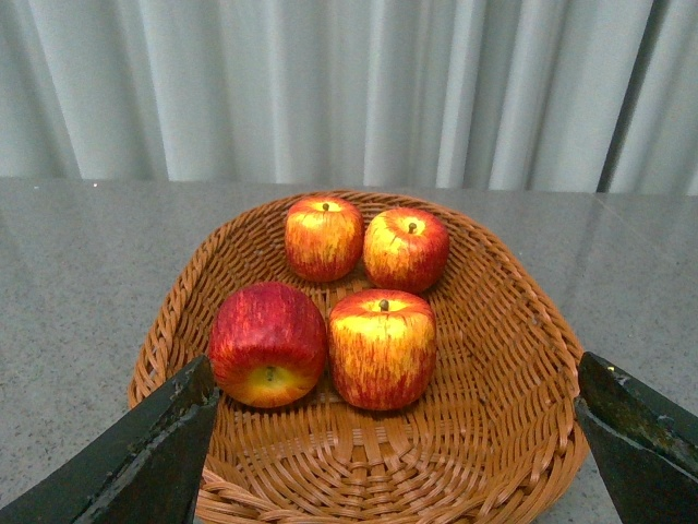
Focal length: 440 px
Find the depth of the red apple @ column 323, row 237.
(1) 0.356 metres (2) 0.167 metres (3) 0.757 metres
1

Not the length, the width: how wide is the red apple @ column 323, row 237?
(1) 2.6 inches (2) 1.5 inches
1

